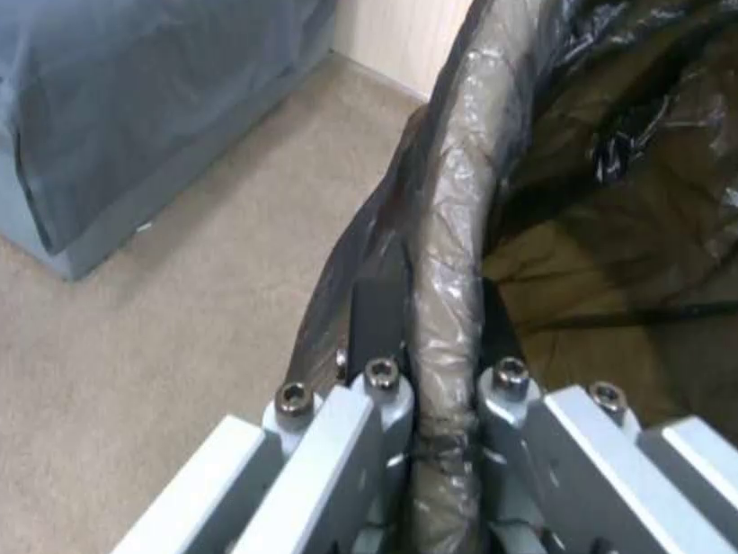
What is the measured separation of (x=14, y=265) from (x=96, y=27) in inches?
12.21

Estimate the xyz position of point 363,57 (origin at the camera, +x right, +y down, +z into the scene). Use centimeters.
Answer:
(-1.4, -42.2, 111.2)

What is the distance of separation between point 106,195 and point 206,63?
0.197 meters

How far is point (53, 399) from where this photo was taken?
20.49 inches

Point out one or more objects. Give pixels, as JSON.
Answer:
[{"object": "dark bag liner", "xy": [630, 215]}]

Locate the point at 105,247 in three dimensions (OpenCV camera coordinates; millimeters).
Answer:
(-370, -31, 617)

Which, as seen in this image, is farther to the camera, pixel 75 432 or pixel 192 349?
pixel 192 349

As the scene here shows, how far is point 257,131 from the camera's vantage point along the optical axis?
2.903ft

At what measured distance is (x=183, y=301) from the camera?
2.074 ft

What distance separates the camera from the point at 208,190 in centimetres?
76.5

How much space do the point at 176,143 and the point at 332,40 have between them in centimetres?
58.2

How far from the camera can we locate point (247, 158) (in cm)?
83.4

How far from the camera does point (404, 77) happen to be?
109.6cm

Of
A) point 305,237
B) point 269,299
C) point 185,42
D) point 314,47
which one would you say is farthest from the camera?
point 314,47

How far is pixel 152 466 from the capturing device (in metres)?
0.503

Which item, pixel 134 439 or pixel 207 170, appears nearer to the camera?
pixel 134 439

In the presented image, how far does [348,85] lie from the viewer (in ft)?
3.478

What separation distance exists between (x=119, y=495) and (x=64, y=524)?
0.167ft
